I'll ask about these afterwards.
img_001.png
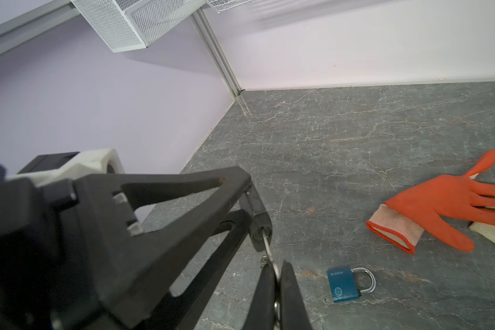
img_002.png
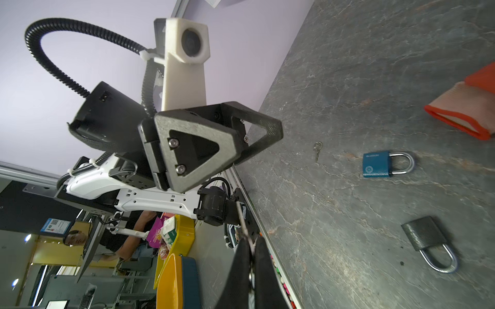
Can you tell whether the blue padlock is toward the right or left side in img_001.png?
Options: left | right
right
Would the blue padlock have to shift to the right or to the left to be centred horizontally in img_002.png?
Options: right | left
left
